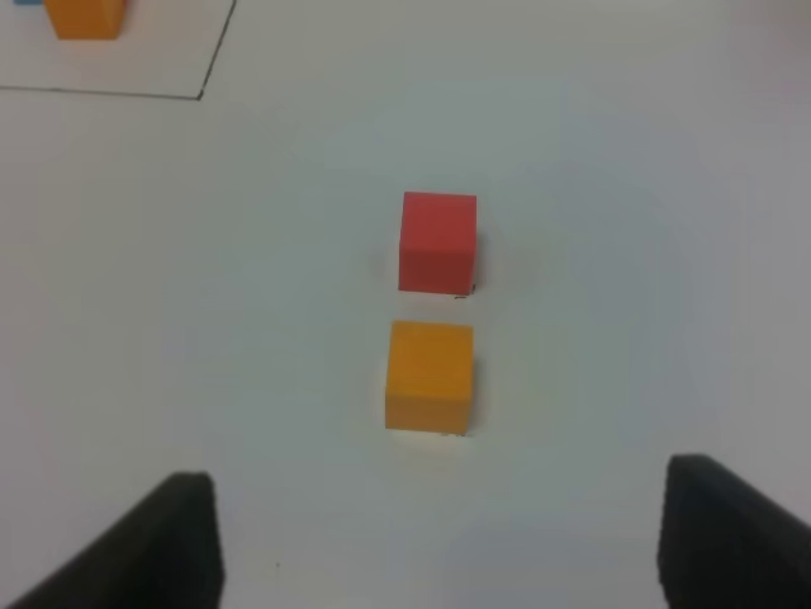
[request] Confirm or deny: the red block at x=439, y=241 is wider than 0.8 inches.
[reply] Yes.
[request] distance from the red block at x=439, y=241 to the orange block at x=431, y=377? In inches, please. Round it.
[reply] 3 inches.
